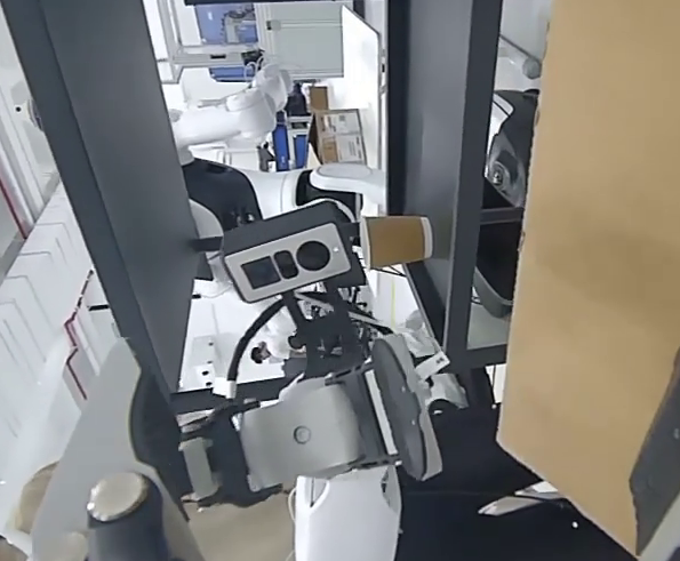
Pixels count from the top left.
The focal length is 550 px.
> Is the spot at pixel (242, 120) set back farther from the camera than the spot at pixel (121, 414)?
Yes
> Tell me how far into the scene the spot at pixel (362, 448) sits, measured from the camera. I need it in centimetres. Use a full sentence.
Seen from the camera, the spot at pixel (362, 448) lies at a depth of 25.6 cm.
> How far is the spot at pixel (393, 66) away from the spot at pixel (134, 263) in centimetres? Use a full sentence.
The direct distance between the spot at pixel (393, 66) and the spot at pixel (134, 263) works out to 40.1 cm.
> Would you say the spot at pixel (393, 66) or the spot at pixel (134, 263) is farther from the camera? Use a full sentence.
Given the spot at pixel (393, 66) and the spot at pixel (134, 263), the farther one from the lens is the spot at pixel (393, 66).
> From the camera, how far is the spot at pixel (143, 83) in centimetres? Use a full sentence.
The camera sees the spot at pixel (143, 83) at a depth of 64.8 cm.
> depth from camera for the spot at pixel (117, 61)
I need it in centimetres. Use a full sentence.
The distance from the camera to the spot at pixel (117, 61) is 56.9 cm.
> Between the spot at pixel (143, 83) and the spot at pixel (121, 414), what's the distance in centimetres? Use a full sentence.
The 3D distance between the spot at pixel (143, 83) and the spot at pixel (121, 414) comes to 62.0 cm.
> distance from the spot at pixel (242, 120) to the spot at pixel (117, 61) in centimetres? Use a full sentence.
As the crow flies, the spot at pixel (242, 120) to the spot at pixel (117, 61) is 82.6 cm.
